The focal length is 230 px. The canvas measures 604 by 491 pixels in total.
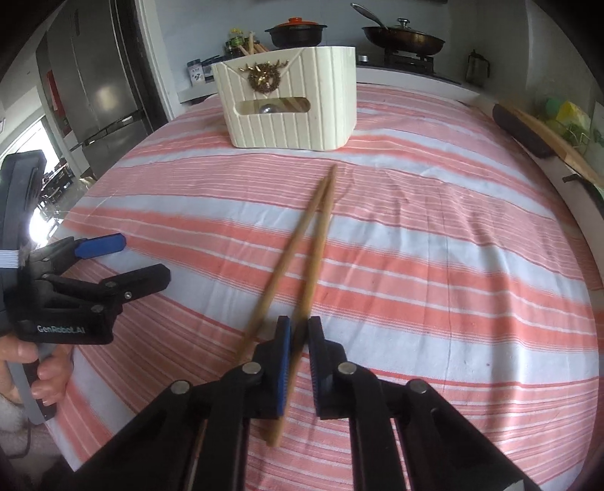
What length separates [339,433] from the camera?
0.089m

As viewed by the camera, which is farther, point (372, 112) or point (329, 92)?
point (372, 112)

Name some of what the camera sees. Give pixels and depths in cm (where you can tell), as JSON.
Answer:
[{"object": "steel fridge", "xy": [101, 87]}, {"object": "cream utensil holder", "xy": [290, 110], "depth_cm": 21.5}]

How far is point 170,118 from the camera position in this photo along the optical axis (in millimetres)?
659

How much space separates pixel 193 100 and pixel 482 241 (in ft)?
3.137

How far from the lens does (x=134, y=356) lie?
11.9 cm

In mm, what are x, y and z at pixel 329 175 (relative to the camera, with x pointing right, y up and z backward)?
(30, 83, -212)

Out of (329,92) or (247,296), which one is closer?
(247,296)

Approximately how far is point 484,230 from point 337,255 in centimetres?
13.7

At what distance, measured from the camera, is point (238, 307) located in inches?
5.45

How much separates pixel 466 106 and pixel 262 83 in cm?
60.0

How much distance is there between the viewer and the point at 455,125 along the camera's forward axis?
0.290 metres

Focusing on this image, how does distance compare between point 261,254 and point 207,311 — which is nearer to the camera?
point 207,311

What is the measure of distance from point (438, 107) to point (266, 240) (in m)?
0.520

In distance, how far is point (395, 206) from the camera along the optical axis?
0.179m

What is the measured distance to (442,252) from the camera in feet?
0.477

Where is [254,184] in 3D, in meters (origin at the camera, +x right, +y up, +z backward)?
(-0.042, 0.075, -0.215)

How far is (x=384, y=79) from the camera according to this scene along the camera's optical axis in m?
0.467
